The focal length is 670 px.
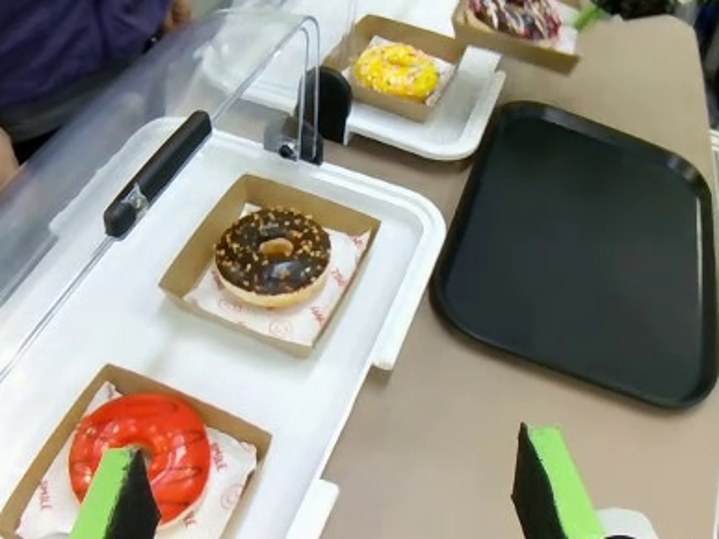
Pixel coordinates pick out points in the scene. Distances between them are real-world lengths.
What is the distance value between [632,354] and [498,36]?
31.8cm

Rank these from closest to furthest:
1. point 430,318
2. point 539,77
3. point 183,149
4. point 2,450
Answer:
1. point 183,149
2. point 2,450
3. point 430,318
4. point 539,77

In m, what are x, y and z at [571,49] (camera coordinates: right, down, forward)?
(0.218, -0.220, 0.638)

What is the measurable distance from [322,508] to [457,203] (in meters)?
0.32

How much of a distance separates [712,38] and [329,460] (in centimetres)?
221.2

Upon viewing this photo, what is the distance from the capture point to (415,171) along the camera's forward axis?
25.64 inches

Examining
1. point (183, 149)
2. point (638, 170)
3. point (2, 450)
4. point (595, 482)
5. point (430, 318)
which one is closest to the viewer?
point (183, 149)

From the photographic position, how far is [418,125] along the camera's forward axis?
689mm

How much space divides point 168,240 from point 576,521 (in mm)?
494

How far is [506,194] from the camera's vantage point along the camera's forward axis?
0.65m

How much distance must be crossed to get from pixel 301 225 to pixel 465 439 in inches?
8.43

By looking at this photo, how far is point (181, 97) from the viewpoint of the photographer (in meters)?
0.39

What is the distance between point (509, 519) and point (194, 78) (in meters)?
0.36

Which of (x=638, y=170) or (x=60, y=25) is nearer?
(x=60, y=25)

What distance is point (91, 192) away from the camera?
0.34 m

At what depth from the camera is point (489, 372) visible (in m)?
0.51

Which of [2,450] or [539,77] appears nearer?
[2,450]

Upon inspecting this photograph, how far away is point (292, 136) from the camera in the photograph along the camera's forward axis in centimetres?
59.0

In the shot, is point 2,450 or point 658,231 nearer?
point 2,450

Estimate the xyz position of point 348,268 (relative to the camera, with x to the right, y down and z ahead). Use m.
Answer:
(-0.009, -0.001, 0.553)

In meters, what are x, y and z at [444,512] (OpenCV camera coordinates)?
(0.060, 0.164, 0.436)

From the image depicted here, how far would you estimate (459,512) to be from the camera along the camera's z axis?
0.44 m

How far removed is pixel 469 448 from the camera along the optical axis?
46.9 cm
